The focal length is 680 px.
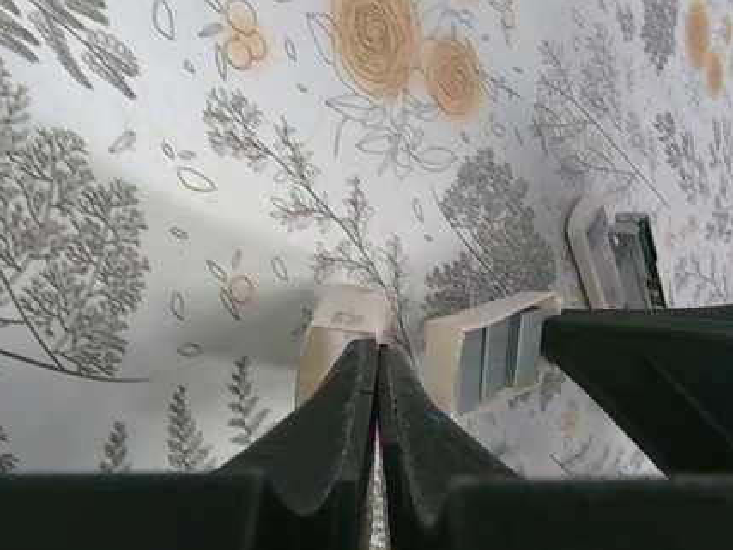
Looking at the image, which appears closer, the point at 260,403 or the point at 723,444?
the point at 260,403

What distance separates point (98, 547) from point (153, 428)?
0.477ft

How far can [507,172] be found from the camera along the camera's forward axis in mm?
271

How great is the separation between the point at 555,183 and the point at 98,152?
20.6 cm

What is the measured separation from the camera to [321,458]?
0.084 meters

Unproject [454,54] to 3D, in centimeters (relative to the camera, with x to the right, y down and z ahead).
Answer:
(3.1, -7.9, 24.0)

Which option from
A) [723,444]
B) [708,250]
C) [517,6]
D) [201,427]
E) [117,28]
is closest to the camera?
[117,28]

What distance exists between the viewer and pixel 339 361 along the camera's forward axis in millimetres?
128

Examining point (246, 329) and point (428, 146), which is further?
point (428, 146)

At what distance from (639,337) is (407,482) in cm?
17.6

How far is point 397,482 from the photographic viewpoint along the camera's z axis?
0.077 m

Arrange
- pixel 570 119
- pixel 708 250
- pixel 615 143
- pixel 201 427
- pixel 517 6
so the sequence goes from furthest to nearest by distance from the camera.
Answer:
pixel 708 250 → pixel 615 143 → pixel 570 119 → pixel 517 6 → pixel 201 427

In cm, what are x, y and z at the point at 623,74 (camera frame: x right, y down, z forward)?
(13.1, -10.2, 33.8)

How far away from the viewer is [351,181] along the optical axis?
210mm

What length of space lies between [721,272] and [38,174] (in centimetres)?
47.2

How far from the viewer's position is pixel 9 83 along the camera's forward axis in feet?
0.456

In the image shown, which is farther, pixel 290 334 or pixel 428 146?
pixel 428 146

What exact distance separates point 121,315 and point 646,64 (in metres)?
0.313

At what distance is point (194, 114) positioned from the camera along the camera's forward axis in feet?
0.557

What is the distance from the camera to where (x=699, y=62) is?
16.25 inches

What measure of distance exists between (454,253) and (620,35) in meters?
0.168

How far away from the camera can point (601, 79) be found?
322 mm

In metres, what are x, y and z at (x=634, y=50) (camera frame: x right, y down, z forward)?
(0.139, -0.117, 0.346)
